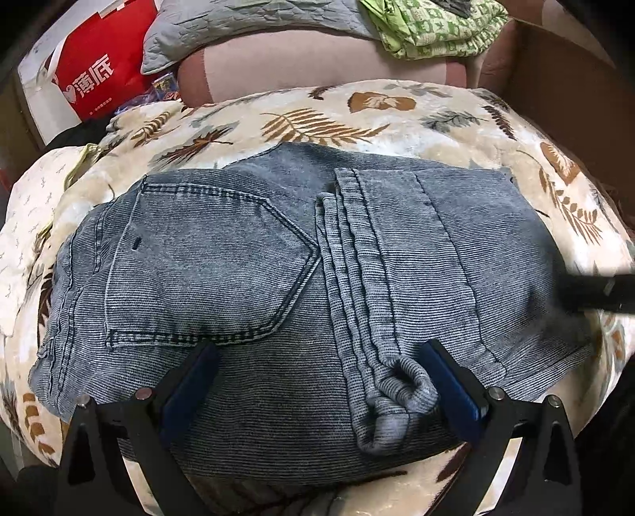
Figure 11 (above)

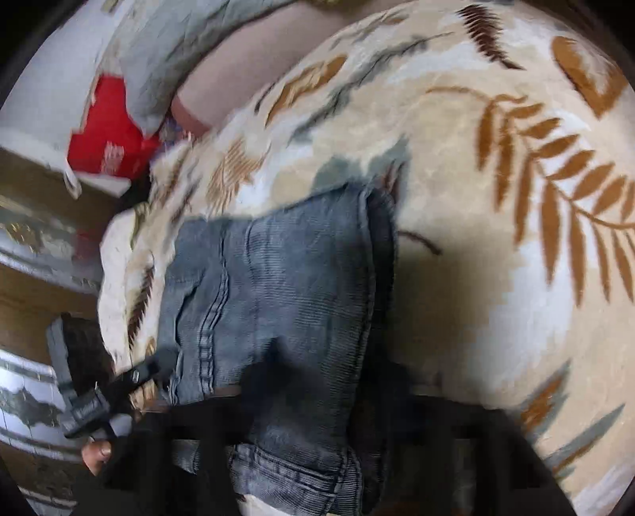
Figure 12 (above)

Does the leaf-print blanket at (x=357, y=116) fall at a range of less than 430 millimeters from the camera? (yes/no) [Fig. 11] yes
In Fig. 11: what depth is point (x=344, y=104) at 319 millimeters
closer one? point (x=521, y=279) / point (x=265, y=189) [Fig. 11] point (x=521, y=279)
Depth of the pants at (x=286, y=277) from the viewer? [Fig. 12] 113 millimeters
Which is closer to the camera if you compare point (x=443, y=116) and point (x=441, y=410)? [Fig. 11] point (x=441, y=410)
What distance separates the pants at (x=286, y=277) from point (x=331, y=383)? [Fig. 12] 52 millimeters
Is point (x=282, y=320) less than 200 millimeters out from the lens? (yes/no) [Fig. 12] yes
